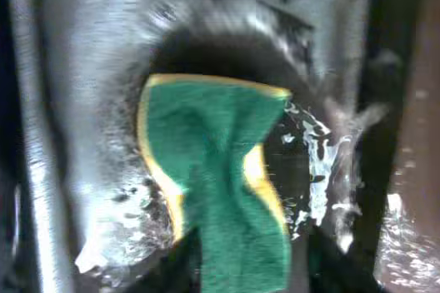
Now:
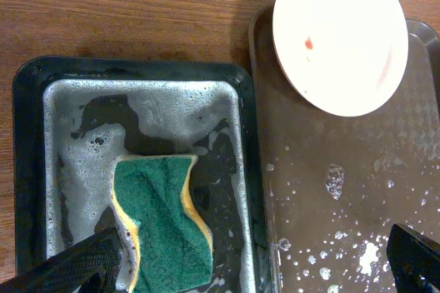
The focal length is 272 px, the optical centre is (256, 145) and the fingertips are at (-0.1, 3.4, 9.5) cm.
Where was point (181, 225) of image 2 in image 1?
[244, 202]
